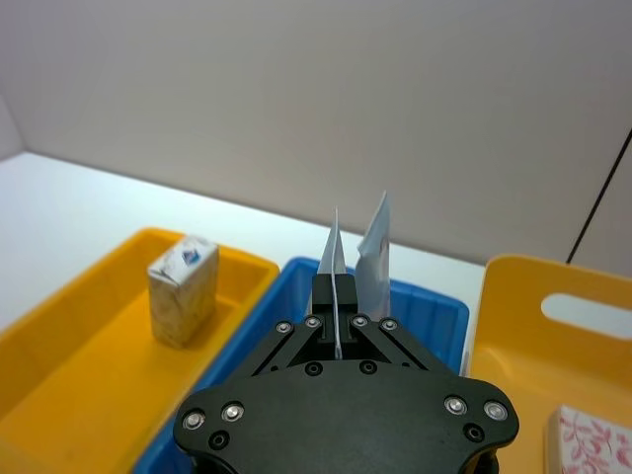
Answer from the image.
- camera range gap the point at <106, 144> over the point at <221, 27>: 7.4 in
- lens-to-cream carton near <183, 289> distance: 12.8 in
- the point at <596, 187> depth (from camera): 16.1 in
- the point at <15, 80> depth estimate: 26.0 in
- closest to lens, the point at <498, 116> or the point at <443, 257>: the point at <498, 116>
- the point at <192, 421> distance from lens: 4.2 in
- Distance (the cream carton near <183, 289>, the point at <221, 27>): 13.2 in
